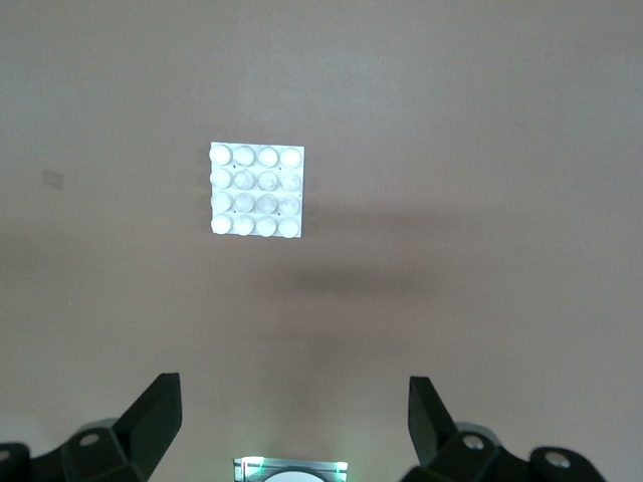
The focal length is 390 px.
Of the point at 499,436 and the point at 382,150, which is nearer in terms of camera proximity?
the point at 382,150

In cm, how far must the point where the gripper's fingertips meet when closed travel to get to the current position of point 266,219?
40.7

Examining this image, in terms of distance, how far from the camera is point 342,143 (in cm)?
52.6

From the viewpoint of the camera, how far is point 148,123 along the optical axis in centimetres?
53.0

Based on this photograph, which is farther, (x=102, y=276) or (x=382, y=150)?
(x=102, y=276)

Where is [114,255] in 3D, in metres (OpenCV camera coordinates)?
(-0.316, 0.020, 0.582)

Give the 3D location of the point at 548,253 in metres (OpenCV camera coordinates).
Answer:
(0.320, 0.016, 0.552)

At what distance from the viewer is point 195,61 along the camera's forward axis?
507 mm

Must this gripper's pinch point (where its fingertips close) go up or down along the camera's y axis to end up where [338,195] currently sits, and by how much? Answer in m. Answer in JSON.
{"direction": "up", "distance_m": 0.126}

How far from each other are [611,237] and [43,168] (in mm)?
813

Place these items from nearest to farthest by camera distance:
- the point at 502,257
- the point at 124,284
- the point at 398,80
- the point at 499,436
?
the point at 398,80, the point at 502,257, the point at 124,284, the point at 499,436

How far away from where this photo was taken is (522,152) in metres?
0.52

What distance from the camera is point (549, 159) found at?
1.701 ft

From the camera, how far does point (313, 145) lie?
529mm

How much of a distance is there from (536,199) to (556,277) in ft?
0.40

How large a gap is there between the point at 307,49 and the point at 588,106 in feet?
1.22

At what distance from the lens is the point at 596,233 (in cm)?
54.1

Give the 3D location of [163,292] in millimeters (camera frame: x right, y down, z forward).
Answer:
(-247, 77, 594)

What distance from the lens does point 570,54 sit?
0.48 metres

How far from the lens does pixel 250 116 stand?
1.715 ft

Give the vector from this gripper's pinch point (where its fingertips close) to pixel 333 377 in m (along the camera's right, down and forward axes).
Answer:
(0.025, 0.155, 0.454)

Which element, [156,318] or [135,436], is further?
[156,318]

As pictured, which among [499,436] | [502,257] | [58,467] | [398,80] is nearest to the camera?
[58,467]

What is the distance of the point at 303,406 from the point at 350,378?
0.09m

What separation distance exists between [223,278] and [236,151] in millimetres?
190

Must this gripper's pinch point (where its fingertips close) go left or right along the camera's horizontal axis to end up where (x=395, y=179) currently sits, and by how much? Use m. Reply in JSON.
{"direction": "right", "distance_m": 0.109}

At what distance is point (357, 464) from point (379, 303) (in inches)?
11.79
